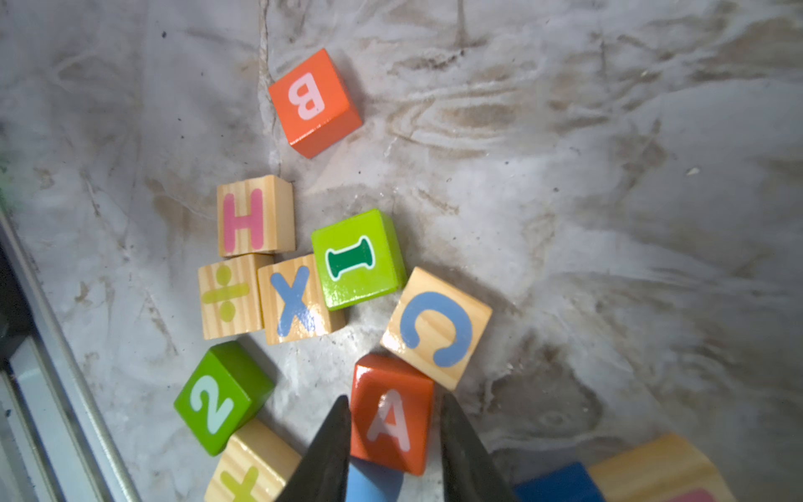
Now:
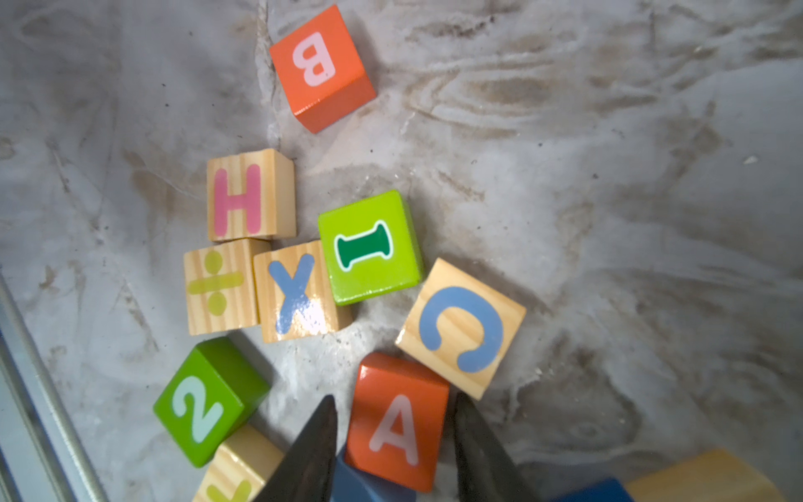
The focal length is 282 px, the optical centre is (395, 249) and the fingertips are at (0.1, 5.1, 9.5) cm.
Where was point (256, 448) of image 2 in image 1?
[263, 439]
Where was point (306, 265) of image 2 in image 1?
[302, 276]
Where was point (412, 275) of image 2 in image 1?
[391, 282]
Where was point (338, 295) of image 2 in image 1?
[330, 301]
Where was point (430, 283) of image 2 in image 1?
[408, 289]
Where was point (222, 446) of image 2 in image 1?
[233, 436]
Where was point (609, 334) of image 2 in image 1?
[571, 331]
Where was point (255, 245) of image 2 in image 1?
[259, 259]
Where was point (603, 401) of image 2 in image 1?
[568, 392]
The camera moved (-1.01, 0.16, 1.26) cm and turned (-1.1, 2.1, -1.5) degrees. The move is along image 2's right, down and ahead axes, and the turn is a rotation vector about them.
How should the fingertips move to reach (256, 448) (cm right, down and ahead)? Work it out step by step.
In image 1: (263, 439)
Lens distortion: small
Without the rotation = (263, 439) rotated by (1.1, -2.1, 1.5) degrees = (247, 431)
Parallax in y = 431 − 448 = -17 px
Pixels from centre = 431 − 249 = 182 px
Depth = (focal length × move down − pixels from centre × move ahead) / parallax = (282 × 0.16 − 182 × 1.26) / (-17) = (45.12 − 229.32) / (-17) = -184.2 / (-17) = 10.8 cm
Right of the camera ≈ -5.4 cm
Down from the camera ≈ 7.1 cm
Offset = (right, down, depth) − fingertips = (-5.4, 7.1, 10.8) − (0.1, 5.1, 9.5) = (-5.5, 2.0, 1.3) cm
Is that point where the fingertips would close? no
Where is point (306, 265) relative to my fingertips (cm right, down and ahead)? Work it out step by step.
In image 1: (302, 276)
Lens distortion: small
Without the rotation = (302, 276) rotated by (1.1, -2.1, 1.5) degrees = (290, 268)
Parallax in x = 290 − 306 = -16 px
Pixels from centre = 290 − 395 = -105 px
Depth = (focal length × move right − pixels from centre × move ahead) / parallax = (282 × (-1.01) − (-105) × 1.26) / (-16) = (-284.82 − (-132.3)) / (-16) = -152.52 / (-16) = 9.5 cm
Right of the camera = (x − centre x) × depth / focal length = (306 − 395) × 9.5 / 282 = -3.0 cm
Down from the camera = (y − centre y) × depth / focal length = (265 − 249) × 9.5 / 282 = 0.5 cm
Offset = (right, down, depth) − fingertips = (-3.0, 0.5, 9.5) − (0.1, 5.1, 9.5) = (-3.1, -4.6, 0.0) cm
Is that point where the fingertips would close? no
